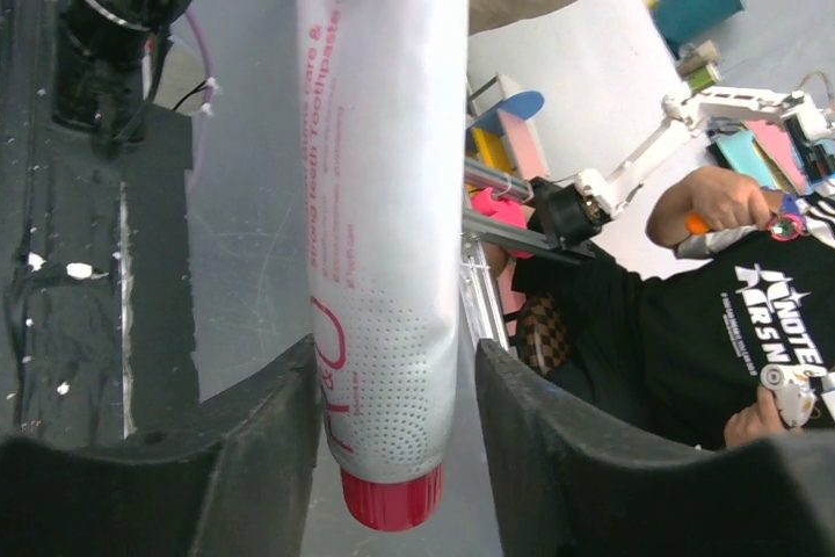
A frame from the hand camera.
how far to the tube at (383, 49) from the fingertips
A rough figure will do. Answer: ~9 centimeters
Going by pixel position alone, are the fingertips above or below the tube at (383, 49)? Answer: below
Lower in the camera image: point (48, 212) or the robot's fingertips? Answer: the robot's fingertips
